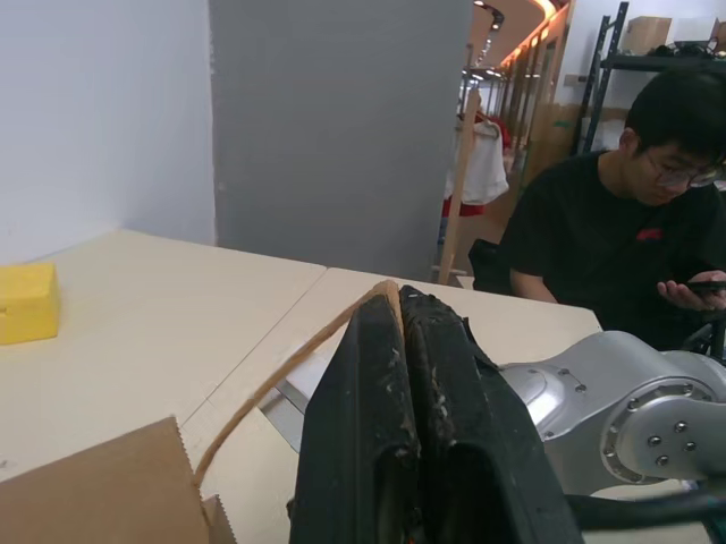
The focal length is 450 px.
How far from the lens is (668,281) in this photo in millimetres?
894

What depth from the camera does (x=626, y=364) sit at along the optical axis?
0.649ft

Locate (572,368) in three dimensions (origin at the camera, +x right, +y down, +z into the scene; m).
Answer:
(0.100, 0.046, 0.212)

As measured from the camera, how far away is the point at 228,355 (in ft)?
1.548

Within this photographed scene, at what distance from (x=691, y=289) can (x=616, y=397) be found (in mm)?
856

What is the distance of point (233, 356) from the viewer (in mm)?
470

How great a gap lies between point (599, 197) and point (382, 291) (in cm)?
94.1

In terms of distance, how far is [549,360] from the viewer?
229 millimetres

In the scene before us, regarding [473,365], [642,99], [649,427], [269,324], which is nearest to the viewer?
[473,365]

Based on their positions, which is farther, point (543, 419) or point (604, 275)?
point (604, 275)

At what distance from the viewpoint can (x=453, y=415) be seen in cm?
6.0

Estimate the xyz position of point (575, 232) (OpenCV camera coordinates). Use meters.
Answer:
(0.429, -0.078, 0.899)

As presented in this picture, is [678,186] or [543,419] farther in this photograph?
[678,186]

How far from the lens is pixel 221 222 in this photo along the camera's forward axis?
3.734 ft

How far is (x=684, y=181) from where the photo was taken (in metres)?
0.813

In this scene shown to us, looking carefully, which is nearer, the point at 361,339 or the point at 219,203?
the point at 361,339

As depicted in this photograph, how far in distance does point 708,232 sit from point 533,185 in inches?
13.96

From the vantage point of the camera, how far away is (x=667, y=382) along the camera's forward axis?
0.185 meters

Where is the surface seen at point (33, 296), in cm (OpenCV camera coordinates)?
(-34.0, 2.6, 46.0)

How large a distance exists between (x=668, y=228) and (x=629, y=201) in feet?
0.332

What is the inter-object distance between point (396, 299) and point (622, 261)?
0.974m

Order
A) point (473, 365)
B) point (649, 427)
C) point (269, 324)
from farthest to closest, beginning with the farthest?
point (269, 324) → point (649, 427) → point (473, 365)
